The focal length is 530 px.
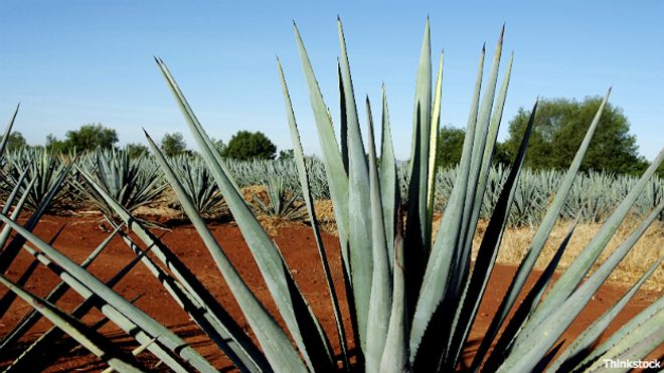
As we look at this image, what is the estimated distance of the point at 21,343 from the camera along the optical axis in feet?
10.3

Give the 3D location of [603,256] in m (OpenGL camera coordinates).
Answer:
(4.34, -1.13, -8.41)

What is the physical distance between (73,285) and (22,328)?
1.86 ft

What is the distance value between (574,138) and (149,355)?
4319 centimetres

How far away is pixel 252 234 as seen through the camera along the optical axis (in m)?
1.26

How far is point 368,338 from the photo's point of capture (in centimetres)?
116

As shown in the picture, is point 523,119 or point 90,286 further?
point 523,119

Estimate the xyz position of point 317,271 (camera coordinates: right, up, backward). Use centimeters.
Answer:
(-19, -113, -695)

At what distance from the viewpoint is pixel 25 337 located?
10.8ft

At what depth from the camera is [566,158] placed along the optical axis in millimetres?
41344

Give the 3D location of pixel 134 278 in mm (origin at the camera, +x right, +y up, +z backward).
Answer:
(-2027, -949, -5387)

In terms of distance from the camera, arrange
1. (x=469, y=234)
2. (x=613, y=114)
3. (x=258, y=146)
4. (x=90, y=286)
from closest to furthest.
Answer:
(x=90, y=286) → (x=469, y=234) → (x=613, y=114) → (x=258, y=146)

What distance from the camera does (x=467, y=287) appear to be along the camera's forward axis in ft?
4.89

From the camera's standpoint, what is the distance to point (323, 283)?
6285mm

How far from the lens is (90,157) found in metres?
10.6

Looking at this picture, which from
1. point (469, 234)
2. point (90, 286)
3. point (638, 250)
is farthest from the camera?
point (638, 250)

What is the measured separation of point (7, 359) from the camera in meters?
2.73

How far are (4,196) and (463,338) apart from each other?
8.89 metres

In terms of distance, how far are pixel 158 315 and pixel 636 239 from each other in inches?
144

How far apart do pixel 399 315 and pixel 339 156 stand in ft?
1.80

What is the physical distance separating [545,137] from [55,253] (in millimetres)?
47889

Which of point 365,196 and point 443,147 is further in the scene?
point 443,147

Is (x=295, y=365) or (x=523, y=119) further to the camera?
(x=523, y=119)
